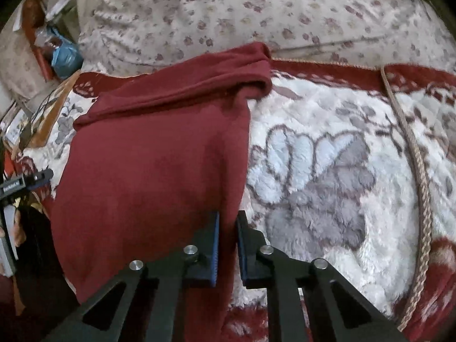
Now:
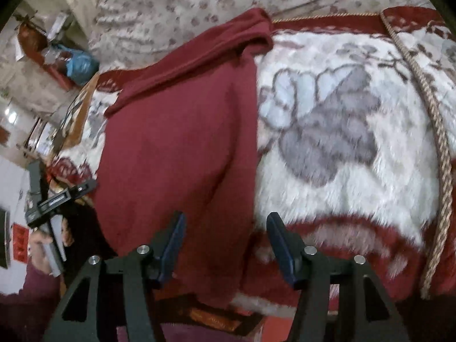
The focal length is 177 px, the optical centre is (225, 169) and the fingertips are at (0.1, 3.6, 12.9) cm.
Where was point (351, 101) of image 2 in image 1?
[348, 177]
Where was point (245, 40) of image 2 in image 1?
[243, 81]
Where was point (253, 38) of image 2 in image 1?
[253, 80]
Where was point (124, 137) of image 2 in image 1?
[90, 159]
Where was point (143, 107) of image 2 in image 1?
[116, 130]
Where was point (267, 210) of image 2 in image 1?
[246, 292]
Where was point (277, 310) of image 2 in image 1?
out of view
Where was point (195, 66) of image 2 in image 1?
[181, 97]
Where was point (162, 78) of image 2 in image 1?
[140, 102]
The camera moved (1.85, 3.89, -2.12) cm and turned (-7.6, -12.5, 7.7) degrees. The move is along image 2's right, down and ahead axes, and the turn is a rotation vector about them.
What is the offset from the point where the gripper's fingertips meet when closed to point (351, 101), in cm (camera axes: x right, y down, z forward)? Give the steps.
Same point in image 1: (348, 177)
Lens distortion: too large to triangulate
Estimated depth ≈ 12.6 cm
Right of the camera ≈ 11.8 cm
Down from the camera ≈ -6.4 cm
Offset = (right, down, depth) - fingertips = (11.8, -6.4, 12.6) - (0.1, 3.6, 12.9) = (11.7, -10.0, -0.3) cm
Between the fingers? no
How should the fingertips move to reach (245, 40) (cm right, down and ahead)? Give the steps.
Same point in image 1: (243, 81)
Lens distortion: too large to triangulate
Estimated depth ≈ 19.7 cm
Right of the camera ≈ 2.7 cm
Down from the camera ≈ -17.8 cm
Offset = (right, down, depth) - fingertips = (2.7, -17.8, 19.7) - (0.1, 3.6, 12.9) = (2.6, -21.4, 6.8) cm
Between the fingers? no
